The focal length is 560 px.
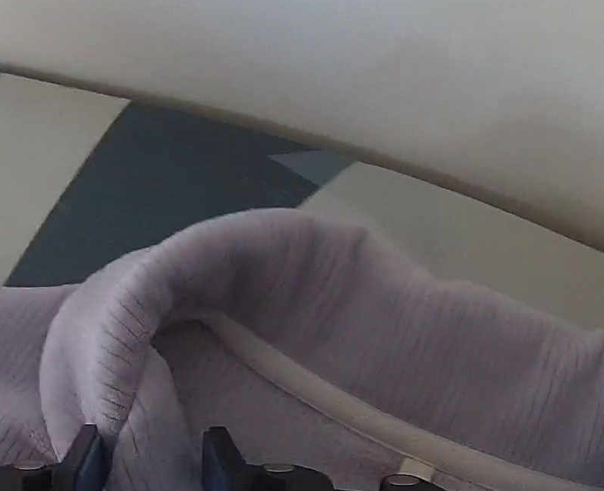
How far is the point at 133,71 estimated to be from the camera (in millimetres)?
261

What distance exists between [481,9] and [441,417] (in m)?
0.129

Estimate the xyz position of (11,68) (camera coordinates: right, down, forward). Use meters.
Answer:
(-0.161, -0.108, 0.290)

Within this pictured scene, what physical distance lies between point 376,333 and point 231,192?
0.100m

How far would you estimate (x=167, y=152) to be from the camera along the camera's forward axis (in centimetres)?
24.3

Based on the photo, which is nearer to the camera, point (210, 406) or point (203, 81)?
point (210, 406)

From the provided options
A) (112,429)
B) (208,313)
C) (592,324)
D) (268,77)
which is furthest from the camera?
(268,77)

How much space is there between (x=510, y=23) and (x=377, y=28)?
0.050m

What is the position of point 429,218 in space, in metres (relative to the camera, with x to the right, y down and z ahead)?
(0.050, -0.011, 0.219)

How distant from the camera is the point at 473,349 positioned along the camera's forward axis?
0.504 feet

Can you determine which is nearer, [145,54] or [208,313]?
[208,313]

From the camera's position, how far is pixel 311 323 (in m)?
0.155

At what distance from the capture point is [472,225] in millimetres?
217

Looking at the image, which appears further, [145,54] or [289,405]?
[145,54]

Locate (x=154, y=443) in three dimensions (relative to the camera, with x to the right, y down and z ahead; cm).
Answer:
(-3.3, 4.5, 12.1)

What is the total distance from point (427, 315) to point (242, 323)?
0.051m

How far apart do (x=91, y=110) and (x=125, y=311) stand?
16.3 cm

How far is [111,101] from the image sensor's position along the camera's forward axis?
262 mm

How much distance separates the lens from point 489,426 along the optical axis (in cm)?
15.0

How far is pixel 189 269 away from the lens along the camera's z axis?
139mm

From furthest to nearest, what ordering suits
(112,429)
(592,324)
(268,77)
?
(268,77) > (592,324) > (112,429)

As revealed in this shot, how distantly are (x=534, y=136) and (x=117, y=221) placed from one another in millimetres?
171

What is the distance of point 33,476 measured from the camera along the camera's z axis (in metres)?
0.082
